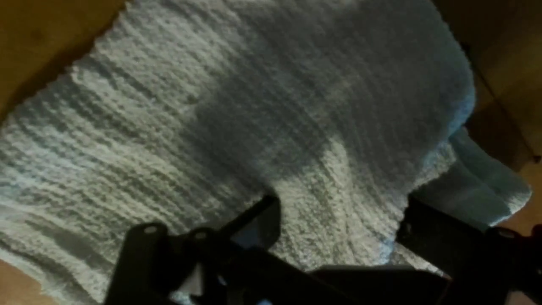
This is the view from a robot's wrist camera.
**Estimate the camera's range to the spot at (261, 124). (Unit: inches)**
about 5.2 inches

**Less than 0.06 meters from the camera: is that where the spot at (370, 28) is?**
nope

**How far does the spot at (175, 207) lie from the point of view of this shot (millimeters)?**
about 144 millimeters

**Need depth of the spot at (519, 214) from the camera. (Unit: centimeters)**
about 15.7 centimeters

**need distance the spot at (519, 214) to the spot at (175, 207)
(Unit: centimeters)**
about 17.0 centimeters

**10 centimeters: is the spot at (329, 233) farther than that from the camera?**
yep

